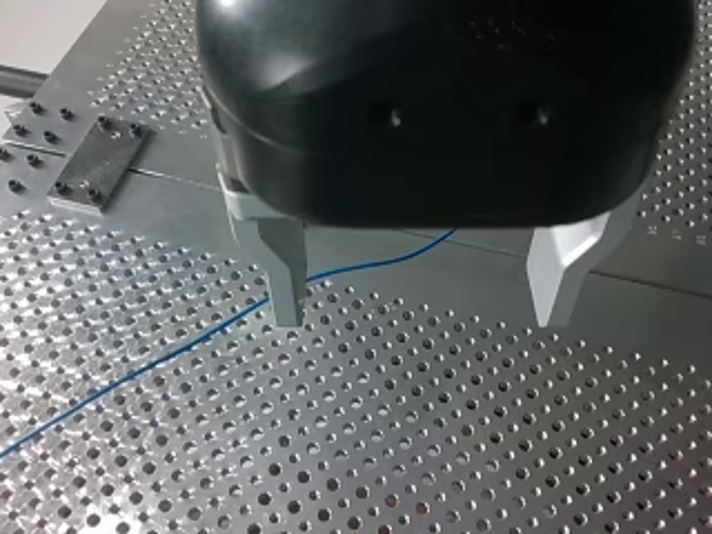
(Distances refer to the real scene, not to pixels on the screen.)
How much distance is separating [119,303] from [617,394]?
0.38 meters

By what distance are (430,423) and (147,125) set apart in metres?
0.37

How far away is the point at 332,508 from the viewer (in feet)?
1.42

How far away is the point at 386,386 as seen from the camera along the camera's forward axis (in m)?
0.48

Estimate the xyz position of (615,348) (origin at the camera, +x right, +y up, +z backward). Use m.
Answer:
(0.193, -0.061, -0.500)

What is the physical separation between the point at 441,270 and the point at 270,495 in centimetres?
21.7

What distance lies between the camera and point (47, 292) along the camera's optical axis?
525 mm

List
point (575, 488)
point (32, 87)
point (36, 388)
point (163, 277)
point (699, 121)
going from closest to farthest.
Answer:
point (575, 488) < point (36, 388) < point (163, 277) < point (699, 121) < point (32, 87)

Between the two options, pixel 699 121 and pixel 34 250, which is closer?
pixel 34 250

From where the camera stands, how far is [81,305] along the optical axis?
518 mm

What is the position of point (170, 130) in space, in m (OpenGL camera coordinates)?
(-0.169, 0.124, -0.624)

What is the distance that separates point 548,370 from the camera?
1.608 ft

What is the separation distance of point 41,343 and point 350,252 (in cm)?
24.1

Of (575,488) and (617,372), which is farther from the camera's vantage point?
(617,372)

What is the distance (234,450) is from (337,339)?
0.11 meters

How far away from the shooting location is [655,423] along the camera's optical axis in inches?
18.42

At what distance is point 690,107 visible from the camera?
0.65 meters

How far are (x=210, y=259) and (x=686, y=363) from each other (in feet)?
1.22

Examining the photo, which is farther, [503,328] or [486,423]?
[503,328]

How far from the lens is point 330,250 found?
54.9 cm

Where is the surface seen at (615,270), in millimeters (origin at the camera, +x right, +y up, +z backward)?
(208, -3, -541)

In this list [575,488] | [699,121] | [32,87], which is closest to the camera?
[575,488]

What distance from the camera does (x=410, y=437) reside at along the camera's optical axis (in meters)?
0.46
